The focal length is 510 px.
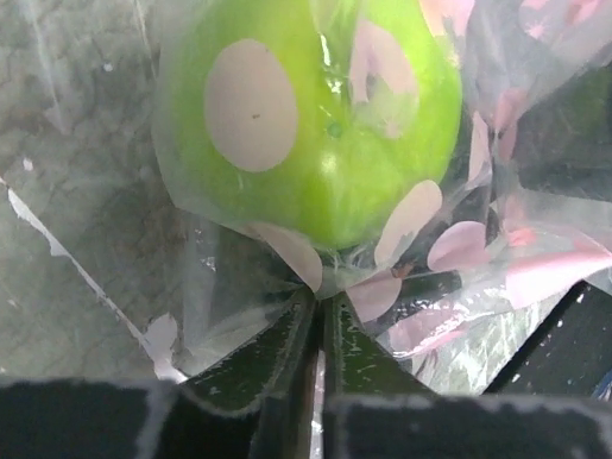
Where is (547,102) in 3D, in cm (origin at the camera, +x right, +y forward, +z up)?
(7.9, 16.2, 4.1)

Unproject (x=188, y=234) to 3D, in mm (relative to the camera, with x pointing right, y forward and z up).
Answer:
(-38, 172, -2)

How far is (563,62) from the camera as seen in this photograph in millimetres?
154

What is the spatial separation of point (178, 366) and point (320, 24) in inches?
4.73

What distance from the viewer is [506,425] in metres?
0.031

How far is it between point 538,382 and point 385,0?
0.735 feet

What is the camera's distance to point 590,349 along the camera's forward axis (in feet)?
0.914

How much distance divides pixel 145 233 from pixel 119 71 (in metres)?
0.049

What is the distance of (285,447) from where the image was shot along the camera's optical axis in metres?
0.070

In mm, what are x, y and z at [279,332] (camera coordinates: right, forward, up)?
(-5, 104, -21)

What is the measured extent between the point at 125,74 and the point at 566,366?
25.8cm

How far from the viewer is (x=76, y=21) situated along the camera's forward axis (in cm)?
15.2

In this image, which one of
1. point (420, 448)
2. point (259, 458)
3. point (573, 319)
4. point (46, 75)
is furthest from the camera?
point (573, 319)

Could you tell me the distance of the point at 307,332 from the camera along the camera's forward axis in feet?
0.350

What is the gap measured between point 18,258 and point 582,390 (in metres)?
0.284

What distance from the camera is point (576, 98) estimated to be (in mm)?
153

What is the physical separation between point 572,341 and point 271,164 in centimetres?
23.3

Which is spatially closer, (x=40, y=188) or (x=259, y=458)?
(x=259, y=458)

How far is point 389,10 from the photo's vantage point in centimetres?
11.6

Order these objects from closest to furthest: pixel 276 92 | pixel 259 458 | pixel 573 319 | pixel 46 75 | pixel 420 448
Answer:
1. pixel 420 448
2. pixel 259 458
3. pixel 276 92
4. pixel 46 75
5. pixel 573 319

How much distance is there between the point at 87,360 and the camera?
16.2cm

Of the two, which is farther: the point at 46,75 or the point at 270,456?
the point at 46,75

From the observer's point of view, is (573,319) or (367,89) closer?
(367,89)
